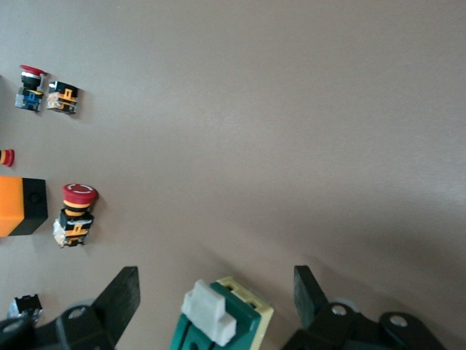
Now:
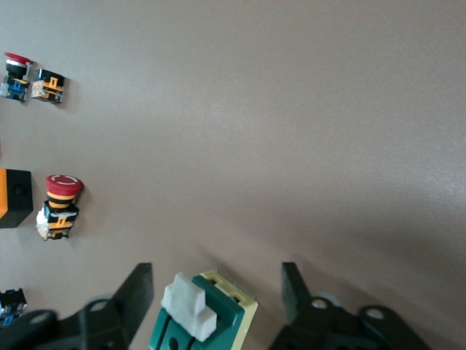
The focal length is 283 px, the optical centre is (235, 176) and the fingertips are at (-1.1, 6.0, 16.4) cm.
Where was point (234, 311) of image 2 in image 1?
[251, 317]
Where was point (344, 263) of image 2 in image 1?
[356, 266]
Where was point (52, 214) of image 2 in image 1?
[68, 222]
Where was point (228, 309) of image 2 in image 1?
[246, 315]
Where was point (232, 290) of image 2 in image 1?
[248, 296]
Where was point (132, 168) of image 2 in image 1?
[147, 177]
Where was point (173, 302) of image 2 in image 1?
[193, 309]
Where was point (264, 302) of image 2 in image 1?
[279, 308]
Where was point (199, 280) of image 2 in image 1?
[216, 287]
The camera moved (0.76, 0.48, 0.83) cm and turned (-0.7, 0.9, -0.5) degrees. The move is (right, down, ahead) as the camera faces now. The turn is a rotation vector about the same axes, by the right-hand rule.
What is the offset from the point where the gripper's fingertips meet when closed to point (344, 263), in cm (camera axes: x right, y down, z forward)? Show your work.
Match in image 1: (356, 266)
Lens distortion: small
Corrected for the turn = (356, 266) rotated by (0.7, -0.9, 0.5) degrees = (350, 263)
Shift in x = 350 - 344 = 6 px, too small to triangulate
Depth by eye: about 16.3 cm
Right of the camera = (x - centre x) * depth / focal length = (344 - 235) * 16.3 / 283 = 6.3 cm
Down from the camera = (y - centre y) * depth / focal length = (263 - 176) * 16.3 / 283 = 5.0 cm
Offset = (right, down, depth) - fingertips = (6.3, 5.0, 16.3) - (-1.1, 6.0, 16.4) = (7.4, -1.0, -0.1) cm
Between the fingers? no
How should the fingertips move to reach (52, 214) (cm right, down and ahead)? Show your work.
Match in image 1: (68, 222)
Lens distortion: small, but there's too little parallax to triangulate reliably
Depth by eye: about 32.7 cm
Right of the camera: about -21.4 cm
Down from the camera: about 4.5 cm
Offset = (right, down, depth) - fingertips = (-21.4, 4.5, 32.7) - (-1.1, 6.0, 16.4) = (-20.3, -1.5, 16.3) cm
Between the fingers? no
